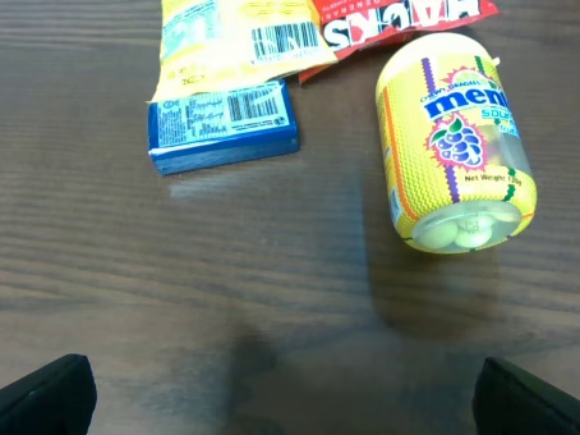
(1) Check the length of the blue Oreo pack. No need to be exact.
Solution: approx. 8 cm
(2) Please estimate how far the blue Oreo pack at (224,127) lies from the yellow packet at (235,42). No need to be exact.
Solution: approx. 6 cm
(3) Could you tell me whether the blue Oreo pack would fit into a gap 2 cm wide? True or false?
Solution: false
